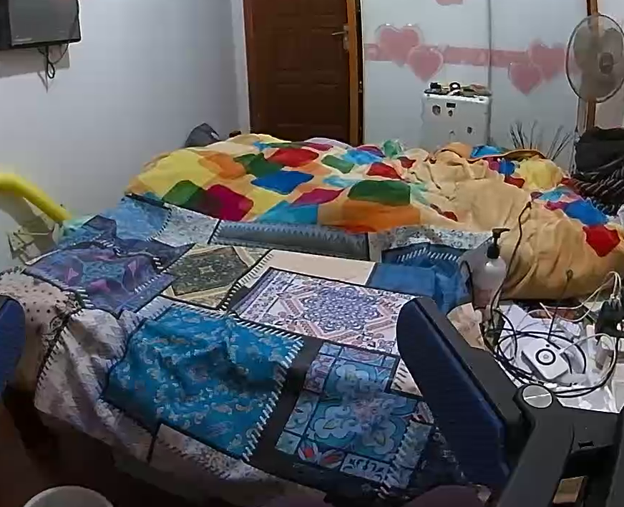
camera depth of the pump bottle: 821 mm
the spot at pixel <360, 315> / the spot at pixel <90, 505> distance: 590 mm
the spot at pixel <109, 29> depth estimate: 1687 mm
